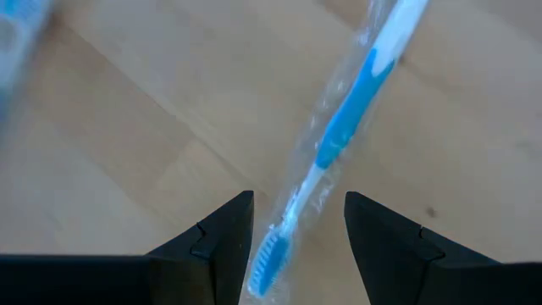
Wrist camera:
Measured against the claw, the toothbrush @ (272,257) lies left.
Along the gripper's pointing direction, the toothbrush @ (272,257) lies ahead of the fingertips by 0.005 metres.
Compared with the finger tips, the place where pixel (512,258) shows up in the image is lower.
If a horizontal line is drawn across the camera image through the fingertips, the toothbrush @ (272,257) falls below it.
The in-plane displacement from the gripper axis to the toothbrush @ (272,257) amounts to 0.011 metres left and 0.031 metres down.
